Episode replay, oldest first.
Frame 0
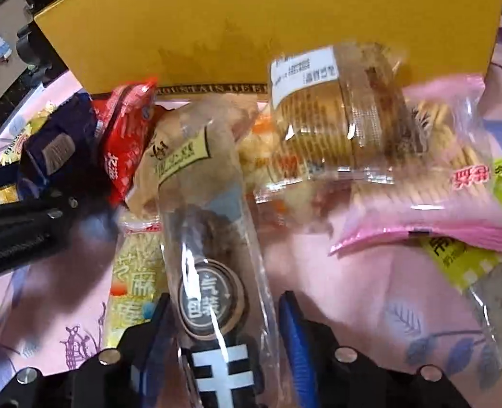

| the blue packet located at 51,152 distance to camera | 4.9 in |
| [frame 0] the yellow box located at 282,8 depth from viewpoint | 5.1 in |
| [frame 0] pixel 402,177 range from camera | 4.1 in |
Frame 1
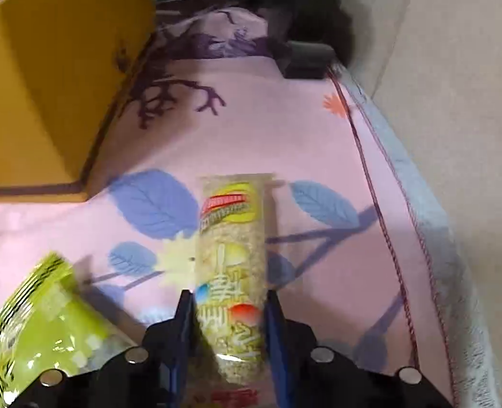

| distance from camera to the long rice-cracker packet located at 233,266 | 4.3 in |
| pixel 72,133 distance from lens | 5.0 in |
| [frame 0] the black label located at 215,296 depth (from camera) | 3.5 in |
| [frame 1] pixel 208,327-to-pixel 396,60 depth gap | 4.2 in |
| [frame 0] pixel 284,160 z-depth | 4.5 in |
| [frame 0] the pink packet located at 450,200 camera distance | 3.7 in |
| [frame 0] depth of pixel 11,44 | 81.8 in |
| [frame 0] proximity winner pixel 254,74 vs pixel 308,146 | Pixel 308,146 |
